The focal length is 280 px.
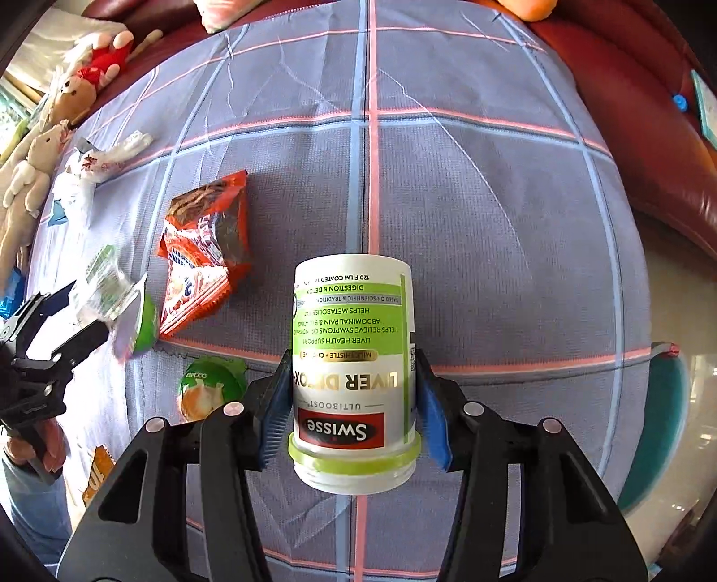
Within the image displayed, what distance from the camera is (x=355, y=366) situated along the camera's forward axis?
0.087 m

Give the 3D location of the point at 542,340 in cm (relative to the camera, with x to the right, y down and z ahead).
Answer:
(10.1, 2.8, 12.2)

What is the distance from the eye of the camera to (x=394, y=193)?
0.148 m

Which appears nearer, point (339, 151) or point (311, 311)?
point (311, 311)

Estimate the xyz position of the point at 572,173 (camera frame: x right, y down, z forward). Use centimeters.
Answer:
(15.1, -8.0, 13.4)

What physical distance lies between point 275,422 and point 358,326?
43 millimetres

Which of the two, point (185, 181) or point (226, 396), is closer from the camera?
point (226, 396)

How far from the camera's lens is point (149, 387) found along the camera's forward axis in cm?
15.0

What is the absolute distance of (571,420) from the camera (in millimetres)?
110

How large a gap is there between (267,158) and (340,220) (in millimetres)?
73

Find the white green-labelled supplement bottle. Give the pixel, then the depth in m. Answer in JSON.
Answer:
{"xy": [354, 358], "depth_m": 0.087}

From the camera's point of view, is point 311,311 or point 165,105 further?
point 165,105

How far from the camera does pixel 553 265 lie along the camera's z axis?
5.02 inches

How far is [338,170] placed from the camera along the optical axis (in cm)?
15.6

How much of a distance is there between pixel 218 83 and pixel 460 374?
0.329 meters

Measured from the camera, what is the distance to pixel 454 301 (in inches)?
5.24

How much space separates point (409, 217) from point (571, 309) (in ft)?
0.360

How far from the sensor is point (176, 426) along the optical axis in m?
0.069
